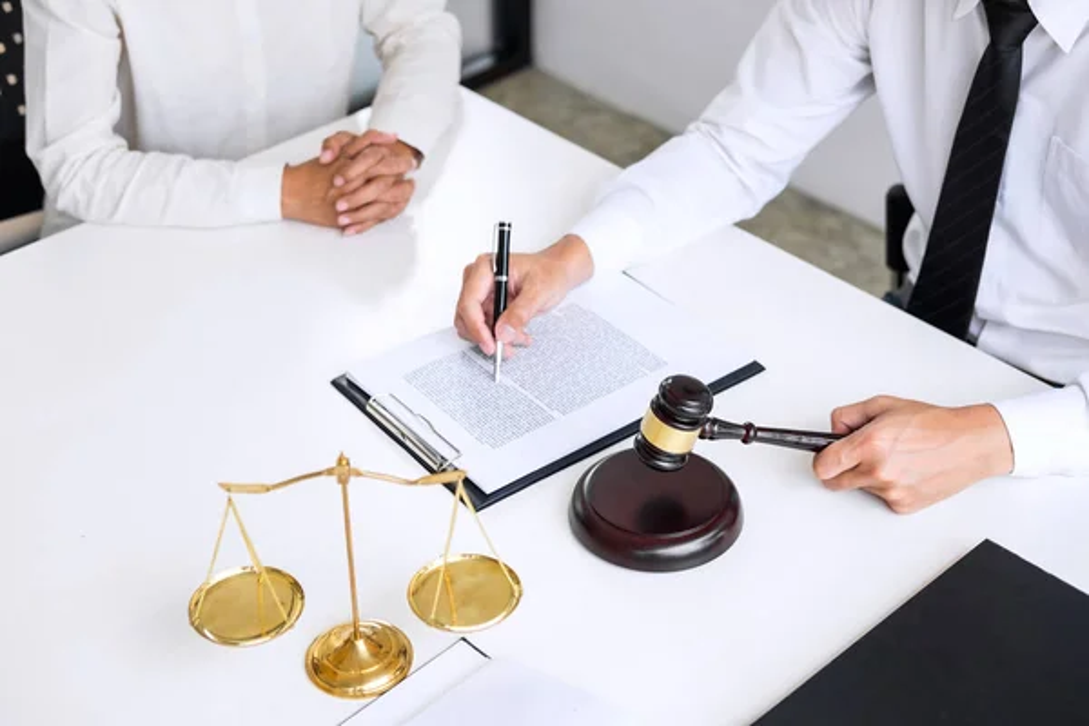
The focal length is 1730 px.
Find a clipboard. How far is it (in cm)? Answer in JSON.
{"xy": [449, 452], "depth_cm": 108.3}
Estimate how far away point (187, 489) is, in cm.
107.4
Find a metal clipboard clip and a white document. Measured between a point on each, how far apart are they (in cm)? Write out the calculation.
Metal clipboard clip: at (414, 432), depth ≈ 109.8 cm
White document: at (552, 380), depth ≈ 114.7 cm
Gap across the image ≈ 9.4 cm
Depth gap = 114.7 - 109.8 = 4.9 cm
Straight-line distance = sqrt(gap across the image^2 + depth gap^2) = sqrt(9.4^2 + 4.9^2) = 10.6 cm
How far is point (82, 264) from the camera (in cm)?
127.1
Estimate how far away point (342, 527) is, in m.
1.048
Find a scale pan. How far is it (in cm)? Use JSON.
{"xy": [245, 607], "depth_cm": 99.4}
